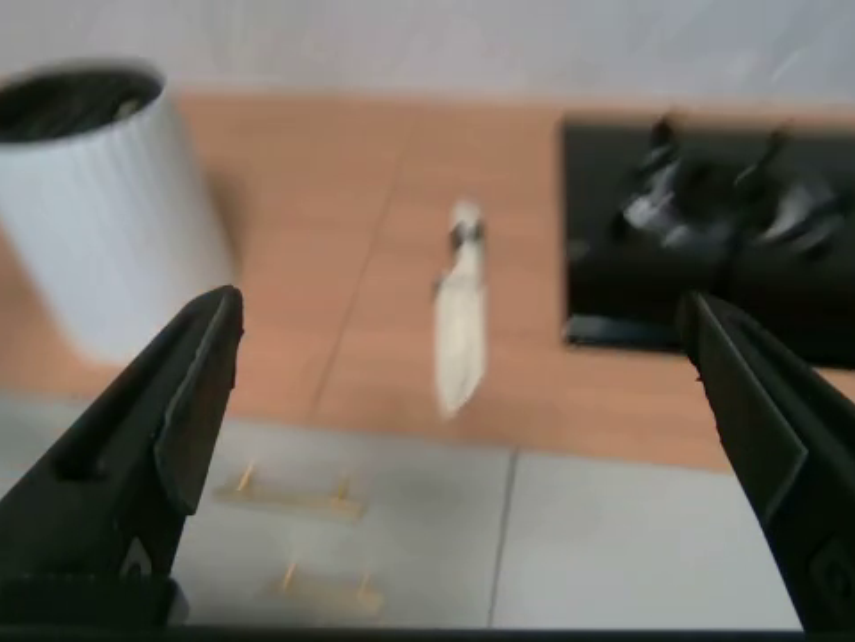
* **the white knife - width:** 4.2cm
